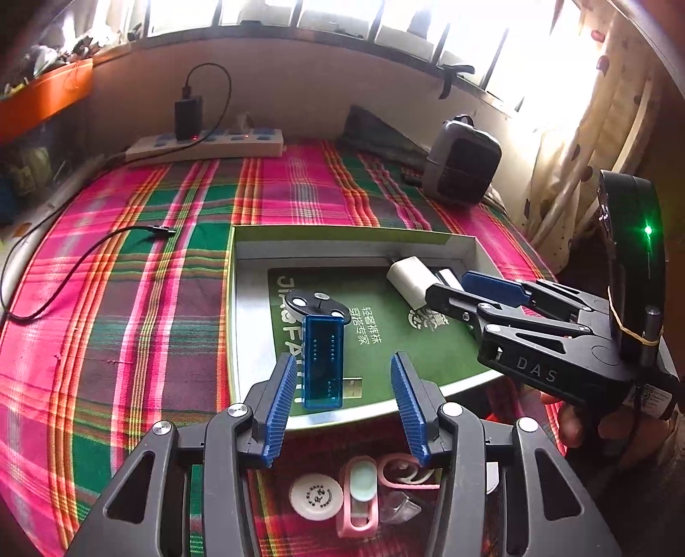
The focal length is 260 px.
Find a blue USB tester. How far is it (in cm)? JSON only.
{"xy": [323, 362], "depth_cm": 14.3}
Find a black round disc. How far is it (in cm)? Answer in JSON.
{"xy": [315, 305], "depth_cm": 17.3}
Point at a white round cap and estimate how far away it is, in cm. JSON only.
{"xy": [317, 497], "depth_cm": 10.1}
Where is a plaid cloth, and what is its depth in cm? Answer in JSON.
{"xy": [129, 257], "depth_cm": 17.9}
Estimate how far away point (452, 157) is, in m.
0.32
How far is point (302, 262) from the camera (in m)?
0.22
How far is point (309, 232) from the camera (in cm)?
20.6
